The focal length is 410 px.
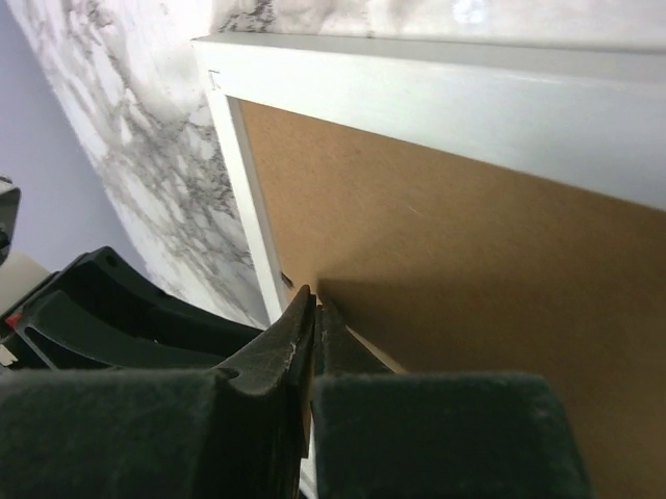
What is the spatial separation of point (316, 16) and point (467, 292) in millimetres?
78

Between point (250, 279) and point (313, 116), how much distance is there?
0.152 meters

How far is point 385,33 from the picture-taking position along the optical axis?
3.52 inches

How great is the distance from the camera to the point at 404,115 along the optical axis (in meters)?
0.082

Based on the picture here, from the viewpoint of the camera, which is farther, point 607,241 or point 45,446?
point 607,241

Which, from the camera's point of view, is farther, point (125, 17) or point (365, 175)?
point (125, 17)

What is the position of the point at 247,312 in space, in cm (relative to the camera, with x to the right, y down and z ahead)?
(-6.2, 4.1, 28.2)

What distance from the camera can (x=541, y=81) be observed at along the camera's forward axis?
0.200 feet

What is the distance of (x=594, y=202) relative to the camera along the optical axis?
0.066 meters

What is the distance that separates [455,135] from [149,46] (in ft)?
0.587

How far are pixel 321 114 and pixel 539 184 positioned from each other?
0.176ft

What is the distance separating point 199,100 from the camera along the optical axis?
0.178m

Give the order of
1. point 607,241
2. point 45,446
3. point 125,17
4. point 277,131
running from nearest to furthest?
1. point 45,446
2. point 607,241
3. point 277,131
4. point 125,17

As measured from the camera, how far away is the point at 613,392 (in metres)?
0.081

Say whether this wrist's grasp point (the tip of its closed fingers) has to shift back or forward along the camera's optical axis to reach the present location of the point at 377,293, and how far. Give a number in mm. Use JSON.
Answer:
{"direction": "back", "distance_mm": 25}

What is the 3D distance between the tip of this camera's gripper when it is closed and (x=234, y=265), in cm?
11.8

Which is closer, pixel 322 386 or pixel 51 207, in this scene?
pixel 322 386

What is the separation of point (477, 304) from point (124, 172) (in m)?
0.371

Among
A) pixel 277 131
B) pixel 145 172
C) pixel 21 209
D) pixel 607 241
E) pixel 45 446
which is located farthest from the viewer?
pixel 21 209

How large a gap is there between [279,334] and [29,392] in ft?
0.234

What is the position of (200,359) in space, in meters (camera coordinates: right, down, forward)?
(-0.063, 0.050, 0.189)

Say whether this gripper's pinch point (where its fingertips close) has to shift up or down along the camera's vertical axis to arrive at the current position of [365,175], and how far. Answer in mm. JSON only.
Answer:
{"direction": "up", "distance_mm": 39}

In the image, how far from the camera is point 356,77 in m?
0.086

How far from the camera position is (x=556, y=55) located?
0.064 m

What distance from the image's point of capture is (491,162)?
2.90 inches

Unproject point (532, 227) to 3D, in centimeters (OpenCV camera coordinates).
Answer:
(3.7, -0.5, 7.6)

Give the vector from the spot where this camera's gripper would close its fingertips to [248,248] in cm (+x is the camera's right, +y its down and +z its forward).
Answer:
(-4.2, -2.1, 7.1)
